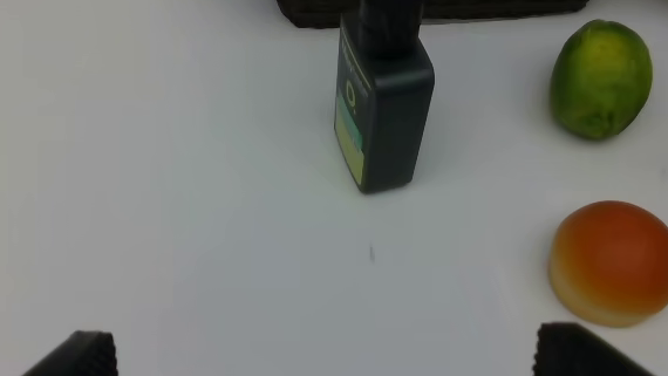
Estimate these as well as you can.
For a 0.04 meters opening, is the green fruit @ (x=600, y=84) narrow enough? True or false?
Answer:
false
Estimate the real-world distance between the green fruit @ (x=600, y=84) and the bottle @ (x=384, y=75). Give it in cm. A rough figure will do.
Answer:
Roughly 16 centimeters.
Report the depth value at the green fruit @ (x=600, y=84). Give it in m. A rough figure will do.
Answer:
Approximately 0.43 meters.
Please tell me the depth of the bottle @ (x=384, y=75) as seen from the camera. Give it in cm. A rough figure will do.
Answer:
Looks like 35 centimeters.
